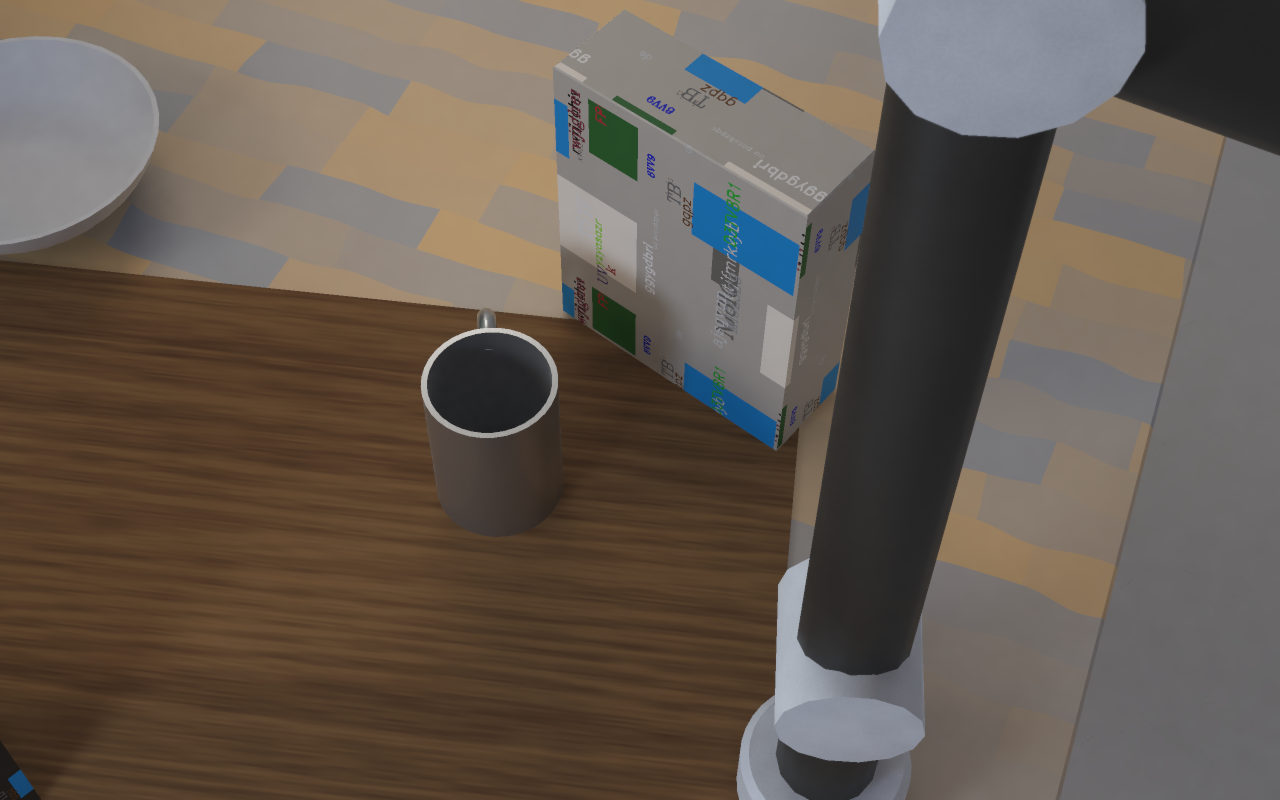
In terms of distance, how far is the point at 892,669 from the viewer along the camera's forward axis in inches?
26.84

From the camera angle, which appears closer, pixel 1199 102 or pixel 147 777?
pixel 1199 102

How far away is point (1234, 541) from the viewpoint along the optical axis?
1.676 meters

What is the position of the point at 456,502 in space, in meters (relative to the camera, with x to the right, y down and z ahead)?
(-0.096, 0.053, 0.889)

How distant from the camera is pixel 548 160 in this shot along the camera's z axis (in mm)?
1068

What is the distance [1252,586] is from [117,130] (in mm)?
1143

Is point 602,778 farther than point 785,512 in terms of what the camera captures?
No

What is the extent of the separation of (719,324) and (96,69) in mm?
448

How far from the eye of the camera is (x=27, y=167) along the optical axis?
1053 millimetres

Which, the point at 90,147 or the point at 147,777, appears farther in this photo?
the point at 90,147

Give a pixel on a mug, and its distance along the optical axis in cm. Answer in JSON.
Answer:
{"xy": [491, 400], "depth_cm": 91.6}

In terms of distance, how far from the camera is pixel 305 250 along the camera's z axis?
1.022 meters

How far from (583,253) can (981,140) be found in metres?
0.515

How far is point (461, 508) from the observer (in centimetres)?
89.1

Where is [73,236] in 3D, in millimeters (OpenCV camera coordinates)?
(-328, -95, 988)

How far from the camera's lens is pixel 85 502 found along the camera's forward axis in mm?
915

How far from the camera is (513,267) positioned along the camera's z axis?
1016 mm

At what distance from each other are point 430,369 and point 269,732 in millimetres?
195
